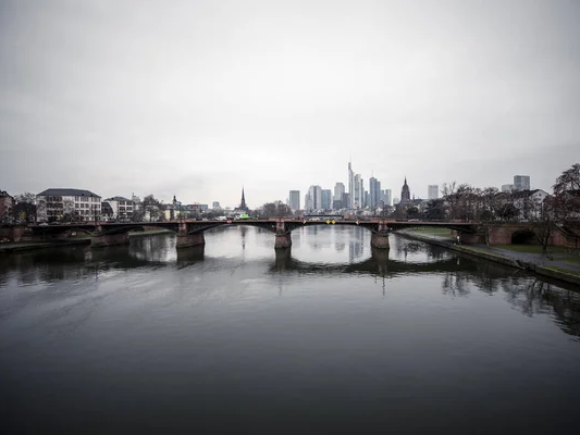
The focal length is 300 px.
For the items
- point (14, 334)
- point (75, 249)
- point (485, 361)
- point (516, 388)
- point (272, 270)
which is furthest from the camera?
point (75, 249)

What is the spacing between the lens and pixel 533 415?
11525 millimetres

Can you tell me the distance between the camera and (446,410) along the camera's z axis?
11.8m

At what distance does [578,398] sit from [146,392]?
1806cm

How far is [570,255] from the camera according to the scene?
134ft

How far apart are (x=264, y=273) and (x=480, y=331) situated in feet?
81.7

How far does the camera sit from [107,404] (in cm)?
1227

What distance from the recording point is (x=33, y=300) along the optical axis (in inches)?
1070

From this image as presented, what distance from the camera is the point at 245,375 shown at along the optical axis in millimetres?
14340

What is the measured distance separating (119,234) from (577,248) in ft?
294

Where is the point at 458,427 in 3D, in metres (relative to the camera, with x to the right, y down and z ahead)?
(6.03, 7.54, 10.90)

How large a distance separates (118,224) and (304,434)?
69.6 meters

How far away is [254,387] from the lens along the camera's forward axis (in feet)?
43.8

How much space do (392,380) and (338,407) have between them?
130 inches

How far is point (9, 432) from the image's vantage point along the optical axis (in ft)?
35.5

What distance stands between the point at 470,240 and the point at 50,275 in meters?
70.7

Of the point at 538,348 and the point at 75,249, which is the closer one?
the point at 538,348

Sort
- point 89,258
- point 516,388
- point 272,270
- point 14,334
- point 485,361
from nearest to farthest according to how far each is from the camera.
point 516,388 → point 485,361 → point 14,334 → point 272,270 → point 89,258

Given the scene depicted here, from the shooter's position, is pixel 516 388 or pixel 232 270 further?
pixel 232 270

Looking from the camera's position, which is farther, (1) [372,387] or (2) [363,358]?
(2) [363,358]

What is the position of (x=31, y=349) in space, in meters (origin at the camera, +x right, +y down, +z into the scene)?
(-15.00, 7.67, 17.48)

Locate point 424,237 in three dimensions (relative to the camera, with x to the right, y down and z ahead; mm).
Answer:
(33964, 5143, 76761)

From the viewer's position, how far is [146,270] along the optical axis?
42.0 m
